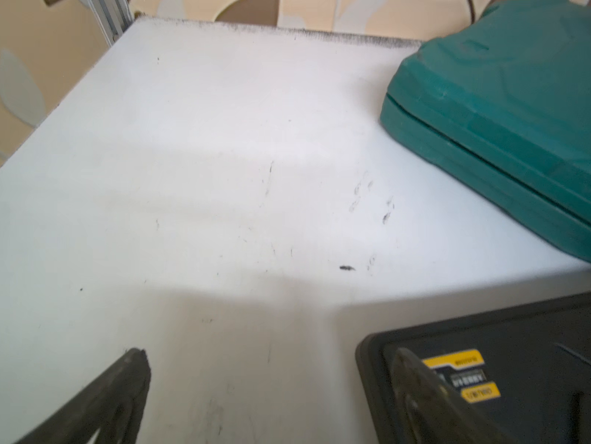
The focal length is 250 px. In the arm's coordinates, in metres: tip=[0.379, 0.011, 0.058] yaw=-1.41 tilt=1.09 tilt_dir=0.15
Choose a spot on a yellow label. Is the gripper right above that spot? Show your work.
Yellow label: at (481, 392)
Where the gripper would land: (267, 374)
Gap right in the image: about 0.093 m
Gap up in the image: about -0.009 m
Image right, in the arm's axes = (cos(yaw), sin(yaw)) = (cos(-1.41), sin(-1.41)) = (0.160, -0.987)
Image up, in the arm's axes = (-sin(yaw), cos(yaw)) = (0.987, 0.160)
Move = gap right * image right + gap up * image up = 0.093 * (0.160, -0.987) + (-0.009) * (0.987, 0.160) = (0.006, -0.093) m
Target = tip + move = (0.379, 0.011) + (0.006, -0.093) = (0.385, -0.082) m
Distance to move = sqrt(0.006^2 + (-0.093)^2) = 0.093 m
Lined up (within 0.02 m)? 0.093 >= 0.02, so no
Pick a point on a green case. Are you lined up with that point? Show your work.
Green case: at (505, 99)
Where the gripper would land: (267, 374)
Gap right in the image: about 0.156 m
Gap up in the image: about 0.142 m
Image right, in the arm's axes = (cos(yaw), sin(yaw)) = (cos(-1.41), sin(-1.41)) = (0.160, -0.987)
Image up, in the arm's axes = (-sin(yaw), cos(yaw)) = (0.987, 0.160)
Move = gap right * image right + gap up * image up = 0.156 * (0.160, -0.987) + 0.142 * (0.987, 0.160) = (0.165, -0.131) m
Target = tip + move = (0.379, 0.011) + (0.165, -0.131) = (0.544, -0.120) m
Distance to move = sqrt(0.165^2 + (-0.131)^2) = 0.211 m
Lined up (within 0.02 m)? 0.211 >= 0.02, so no
